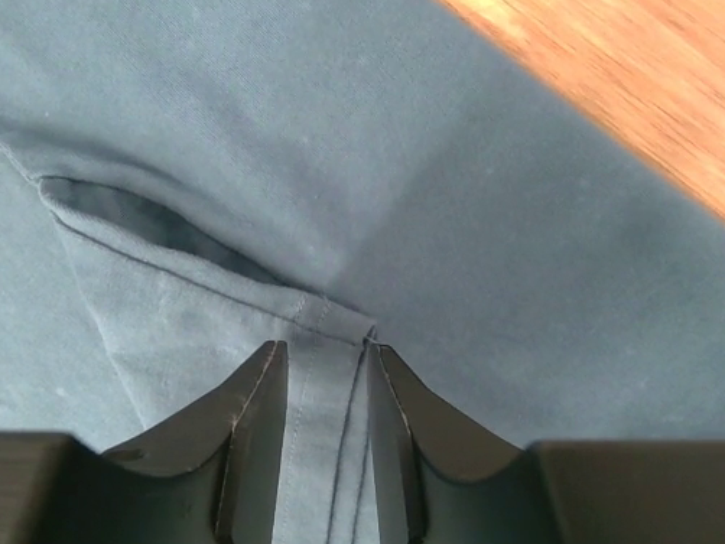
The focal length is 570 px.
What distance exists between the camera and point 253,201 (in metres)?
0.163

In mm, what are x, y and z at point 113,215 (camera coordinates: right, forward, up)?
(-76, 169, 17)

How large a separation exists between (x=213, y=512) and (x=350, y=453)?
0.118 meters

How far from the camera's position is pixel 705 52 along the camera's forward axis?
135 millimetres

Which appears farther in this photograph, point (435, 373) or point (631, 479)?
point (435, 373)

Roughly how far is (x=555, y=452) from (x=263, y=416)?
73 mm

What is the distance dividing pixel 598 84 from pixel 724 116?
29 mm

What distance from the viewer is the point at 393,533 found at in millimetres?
83

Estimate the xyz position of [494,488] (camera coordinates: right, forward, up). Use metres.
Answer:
(0.010, 0.044, -0.017)

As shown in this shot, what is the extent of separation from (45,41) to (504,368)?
0.171m

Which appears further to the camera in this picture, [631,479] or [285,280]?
[285,280]

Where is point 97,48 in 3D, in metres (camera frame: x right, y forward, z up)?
(-0.080, 0.168, 0.068)

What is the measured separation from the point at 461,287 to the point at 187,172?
8.6cm

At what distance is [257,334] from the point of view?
16.7 cm

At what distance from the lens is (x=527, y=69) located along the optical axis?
14.4 centimetres

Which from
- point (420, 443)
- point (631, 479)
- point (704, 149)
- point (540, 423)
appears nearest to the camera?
point (631, 479)

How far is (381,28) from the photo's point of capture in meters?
0.149

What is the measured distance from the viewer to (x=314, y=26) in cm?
15.3

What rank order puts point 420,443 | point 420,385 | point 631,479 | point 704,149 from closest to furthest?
point 631,479 → point 420,443 → point 420,385 → point 704,149

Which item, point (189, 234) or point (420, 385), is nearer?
point (420, 385)

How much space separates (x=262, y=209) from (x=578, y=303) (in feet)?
0.299

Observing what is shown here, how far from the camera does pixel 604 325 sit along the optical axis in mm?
154

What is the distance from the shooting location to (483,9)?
0.143 meters
